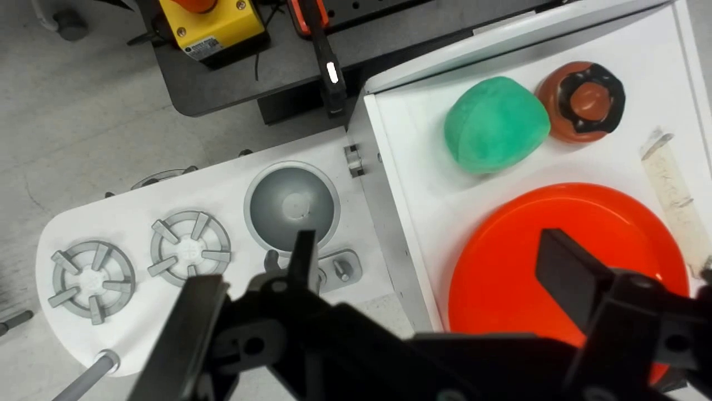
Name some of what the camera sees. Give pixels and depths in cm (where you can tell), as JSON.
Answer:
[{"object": "green soft ball", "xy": [495, 126], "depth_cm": 25.9}, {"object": "black ring", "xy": [591, 103]}, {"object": "orange-red bowl", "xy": [517, 262], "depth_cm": 32.0}, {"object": "sink", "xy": [292, 206], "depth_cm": 73.1}]

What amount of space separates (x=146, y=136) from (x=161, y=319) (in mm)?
614

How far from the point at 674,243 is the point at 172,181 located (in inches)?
26.54

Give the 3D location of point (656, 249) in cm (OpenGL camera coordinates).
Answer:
(23.2, -3.8, -31.5)

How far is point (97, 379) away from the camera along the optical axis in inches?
26.15

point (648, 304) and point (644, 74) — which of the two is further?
point (644, 74)

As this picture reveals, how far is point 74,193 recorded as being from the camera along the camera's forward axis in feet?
3.724

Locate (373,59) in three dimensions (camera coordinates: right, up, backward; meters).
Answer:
(0.019, 0.145, -0.419)

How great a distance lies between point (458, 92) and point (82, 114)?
1162mm

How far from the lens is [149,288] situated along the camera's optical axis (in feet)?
2.308

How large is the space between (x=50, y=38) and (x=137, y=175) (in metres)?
0.428

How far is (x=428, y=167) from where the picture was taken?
0.318 metres

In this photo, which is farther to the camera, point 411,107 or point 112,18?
point 112,18

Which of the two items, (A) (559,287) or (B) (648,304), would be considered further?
(A) (559,287)

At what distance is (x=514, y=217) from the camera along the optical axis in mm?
317

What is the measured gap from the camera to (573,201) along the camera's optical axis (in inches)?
12.48

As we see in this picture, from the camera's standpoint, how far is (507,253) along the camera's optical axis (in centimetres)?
31.9

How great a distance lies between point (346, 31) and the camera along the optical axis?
1.352 feet
